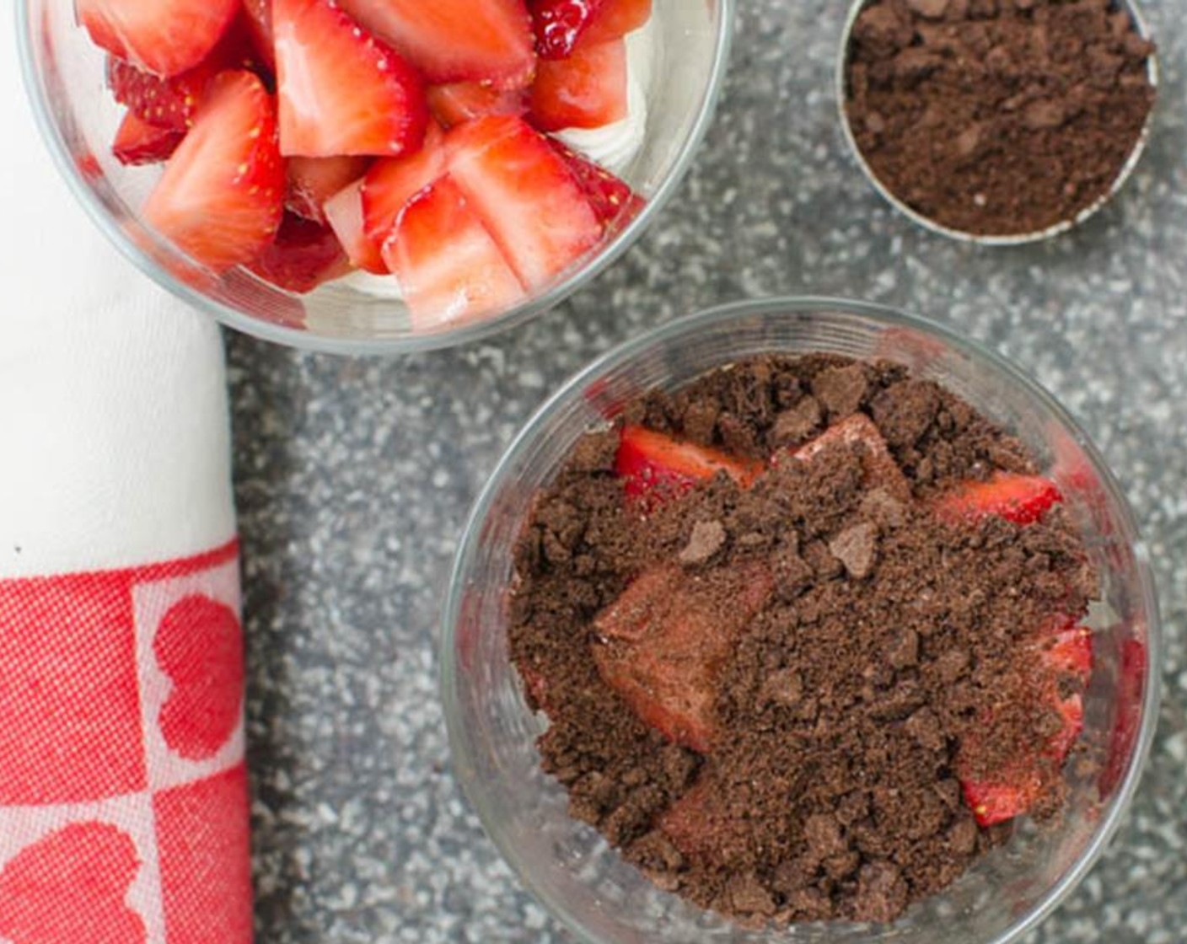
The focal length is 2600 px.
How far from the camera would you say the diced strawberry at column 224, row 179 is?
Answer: The estimated depth of the diced strawberry at column 224, row 179 from the camera is 31.7 cm.
